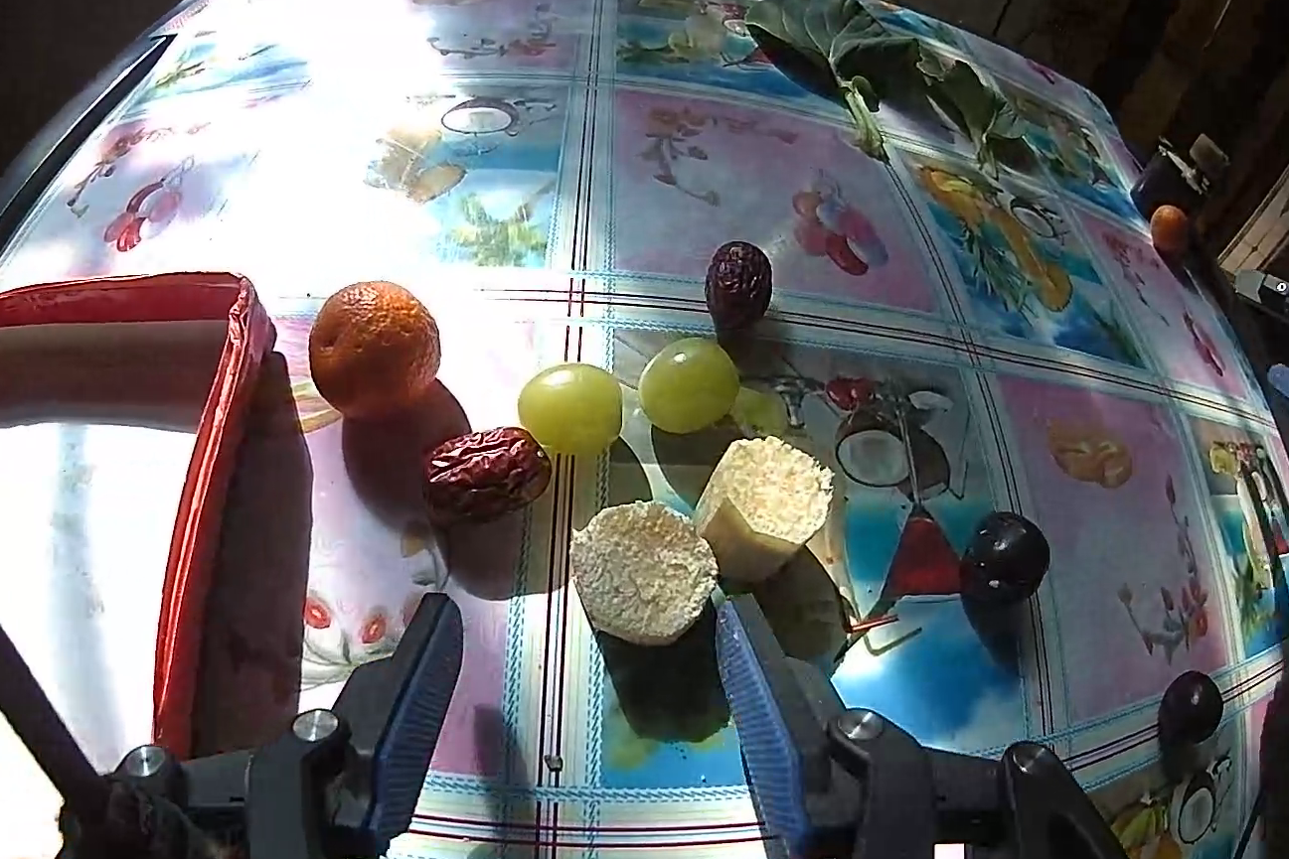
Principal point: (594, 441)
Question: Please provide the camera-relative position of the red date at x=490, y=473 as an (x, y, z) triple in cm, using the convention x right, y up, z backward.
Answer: (-2.3, -0.6, -13.9)

